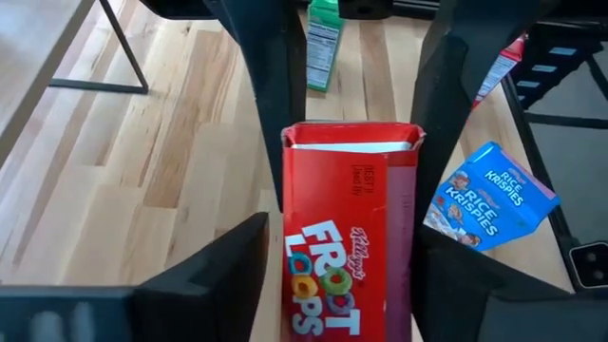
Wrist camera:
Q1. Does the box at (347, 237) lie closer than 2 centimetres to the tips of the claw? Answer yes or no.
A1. No.

